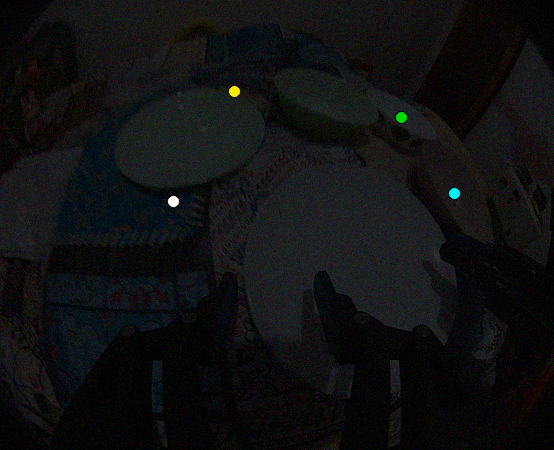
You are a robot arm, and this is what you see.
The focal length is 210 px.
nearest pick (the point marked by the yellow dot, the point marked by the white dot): point marked by the white dot
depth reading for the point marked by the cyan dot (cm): 23.7
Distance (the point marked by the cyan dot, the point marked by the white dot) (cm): 36.8
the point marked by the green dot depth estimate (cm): 31.8
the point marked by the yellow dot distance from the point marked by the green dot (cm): 30.5
